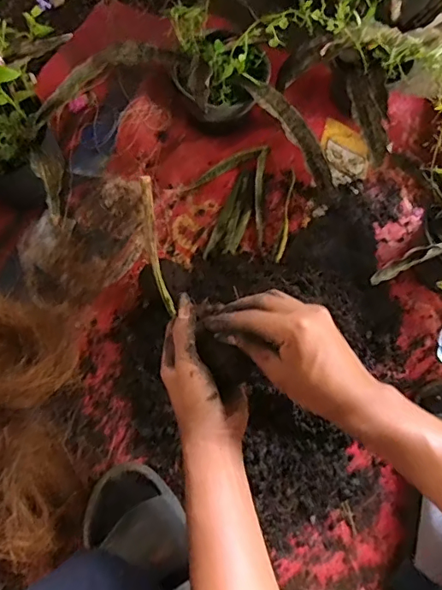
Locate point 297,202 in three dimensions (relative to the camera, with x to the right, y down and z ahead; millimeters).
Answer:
(113, -139, 718)

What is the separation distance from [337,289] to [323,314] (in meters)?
0.29

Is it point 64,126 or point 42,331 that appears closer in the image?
point 42,331

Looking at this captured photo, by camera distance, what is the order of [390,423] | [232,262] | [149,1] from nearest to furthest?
1. [390,423]
2. [232,262]
3. [149,1]

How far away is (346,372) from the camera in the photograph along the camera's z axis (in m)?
0.38

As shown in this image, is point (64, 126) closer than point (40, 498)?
No

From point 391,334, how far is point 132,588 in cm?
43.2

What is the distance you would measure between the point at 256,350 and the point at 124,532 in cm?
26.2

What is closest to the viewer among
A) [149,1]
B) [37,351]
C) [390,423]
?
[390,423]

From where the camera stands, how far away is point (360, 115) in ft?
2.15

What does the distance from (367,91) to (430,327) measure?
1.087 ft

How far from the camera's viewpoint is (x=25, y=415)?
1.874 ft

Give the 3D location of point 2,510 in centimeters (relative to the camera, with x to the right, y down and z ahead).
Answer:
(-22.1, 21.6, 50.9)

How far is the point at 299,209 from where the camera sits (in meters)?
0.71

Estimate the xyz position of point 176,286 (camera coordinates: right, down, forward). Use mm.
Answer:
(-57, -13, 622)

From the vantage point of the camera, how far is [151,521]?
1.750 ft

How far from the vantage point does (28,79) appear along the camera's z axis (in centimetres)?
57.6

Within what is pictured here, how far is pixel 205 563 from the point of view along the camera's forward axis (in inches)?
13.98

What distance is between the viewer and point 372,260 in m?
0.68

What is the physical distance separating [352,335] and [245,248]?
0.19m

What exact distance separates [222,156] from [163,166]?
9.6 centimetres

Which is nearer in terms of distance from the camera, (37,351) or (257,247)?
(37,351)

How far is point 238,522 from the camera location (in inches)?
14.66
